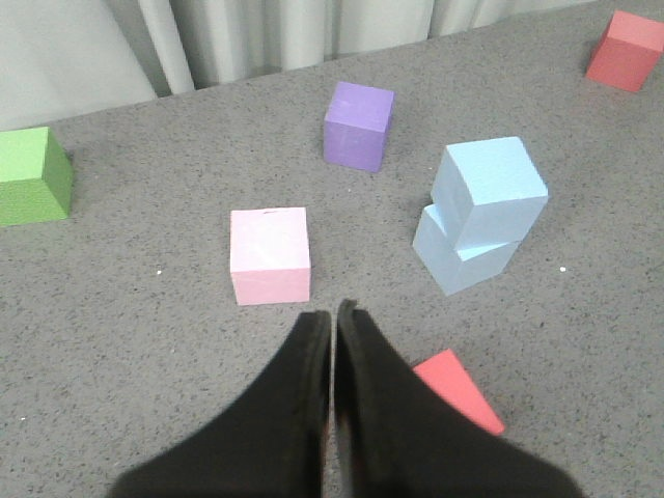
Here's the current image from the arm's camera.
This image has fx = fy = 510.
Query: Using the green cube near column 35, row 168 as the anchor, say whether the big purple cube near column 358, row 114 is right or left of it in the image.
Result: right
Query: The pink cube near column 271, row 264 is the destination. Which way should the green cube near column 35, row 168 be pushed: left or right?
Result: right
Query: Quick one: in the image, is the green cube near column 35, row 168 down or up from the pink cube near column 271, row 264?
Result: up
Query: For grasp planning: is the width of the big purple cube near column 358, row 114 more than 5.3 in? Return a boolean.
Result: false
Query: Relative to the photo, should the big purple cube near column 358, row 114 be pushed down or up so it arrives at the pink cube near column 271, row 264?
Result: down
